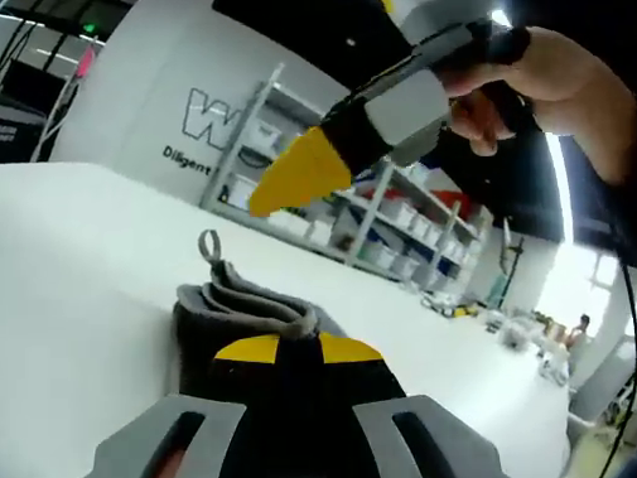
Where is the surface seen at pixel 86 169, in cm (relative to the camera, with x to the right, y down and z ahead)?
(-68.9, -19.3, 55.5)

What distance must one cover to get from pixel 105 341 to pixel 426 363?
1.461ft

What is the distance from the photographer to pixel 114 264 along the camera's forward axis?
24.0 cm

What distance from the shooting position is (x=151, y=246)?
35.7 cm

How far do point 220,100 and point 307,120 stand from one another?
3.004 feet

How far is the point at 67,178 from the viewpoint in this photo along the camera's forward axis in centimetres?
38.4

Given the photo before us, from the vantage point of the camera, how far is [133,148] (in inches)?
77.22

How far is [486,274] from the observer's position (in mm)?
4956

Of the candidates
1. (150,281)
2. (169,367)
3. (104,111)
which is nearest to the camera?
(169,367)

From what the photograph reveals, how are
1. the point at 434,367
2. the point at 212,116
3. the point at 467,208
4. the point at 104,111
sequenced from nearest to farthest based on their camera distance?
the point at 434,367 < the point at 104,111 < the point at 212,116 < the point at 467,208

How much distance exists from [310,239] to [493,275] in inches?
174.03

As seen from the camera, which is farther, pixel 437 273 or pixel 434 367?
pixel 437 273

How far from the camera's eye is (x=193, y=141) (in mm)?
2277

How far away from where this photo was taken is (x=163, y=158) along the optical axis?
2.166 metres

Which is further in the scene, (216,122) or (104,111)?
(216,122)

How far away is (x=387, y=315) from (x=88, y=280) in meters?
0.618

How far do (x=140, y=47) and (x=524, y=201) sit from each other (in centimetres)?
588.6

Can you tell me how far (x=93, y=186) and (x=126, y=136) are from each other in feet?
6.419

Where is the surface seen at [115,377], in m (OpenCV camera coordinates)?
(-0.122, 0.091, 0.114)

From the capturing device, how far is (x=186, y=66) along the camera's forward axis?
1977 mm

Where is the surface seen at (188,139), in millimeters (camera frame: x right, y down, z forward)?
(-1249, -952, 2242)

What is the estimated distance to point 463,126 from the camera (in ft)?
0.490

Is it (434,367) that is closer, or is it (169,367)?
(169,367)
